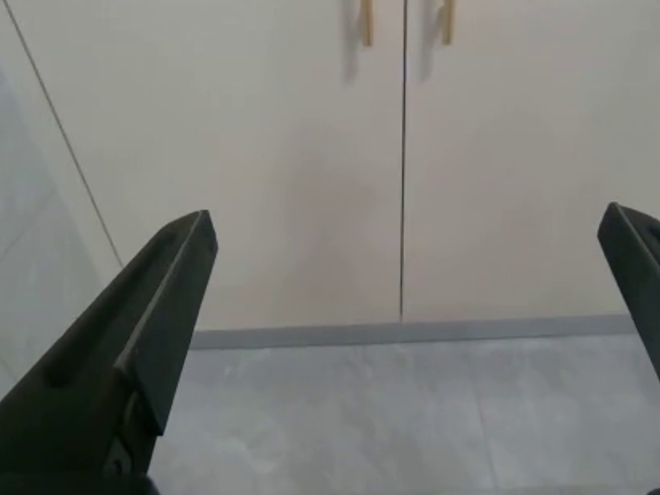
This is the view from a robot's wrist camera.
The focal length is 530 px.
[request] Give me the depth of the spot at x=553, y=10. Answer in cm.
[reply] 52.2 centimetres
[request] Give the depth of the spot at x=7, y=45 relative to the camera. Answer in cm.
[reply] 57.4 centimetres
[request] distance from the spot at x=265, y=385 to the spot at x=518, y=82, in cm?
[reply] 63.0 centimetres
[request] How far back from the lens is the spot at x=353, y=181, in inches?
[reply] 26.4 inches
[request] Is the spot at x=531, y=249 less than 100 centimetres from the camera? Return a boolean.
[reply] true
